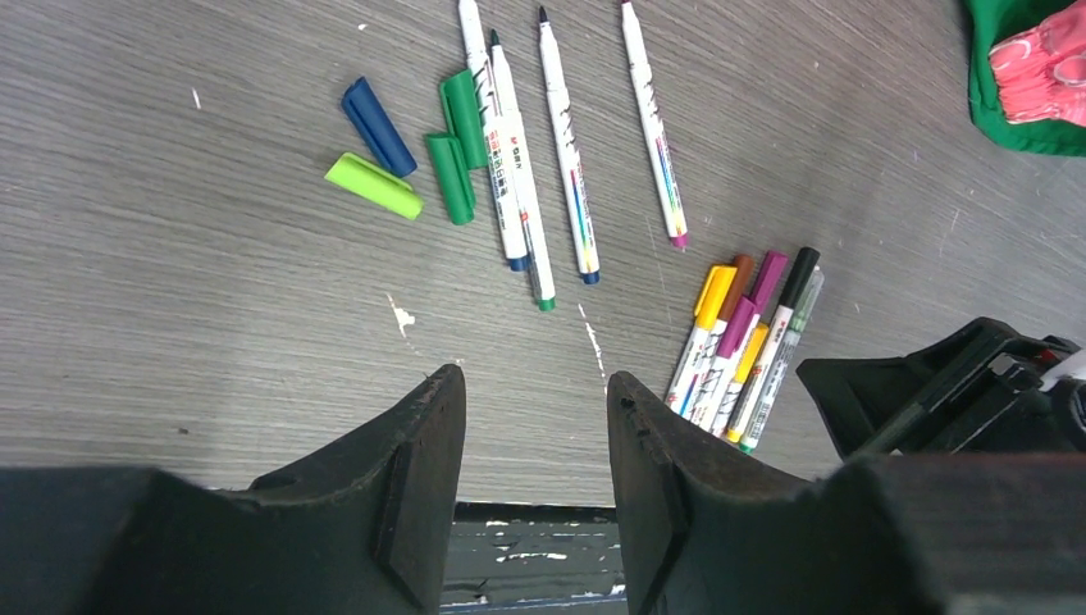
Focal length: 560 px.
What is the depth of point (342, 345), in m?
0.26
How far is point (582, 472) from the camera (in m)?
0.35
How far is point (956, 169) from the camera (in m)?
0.41
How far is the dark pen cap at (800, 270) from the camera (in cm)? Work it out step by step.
Actual size ≈ 4.1 cm
Endpoints: (783, 305), (811, 249)
Size in pixels = √((811 − 783)² + (305 − 249)²) = 63 px
Depth = focal length × actual size / size in pixels = 560 × 4.1 / 63 = 36.4 cm
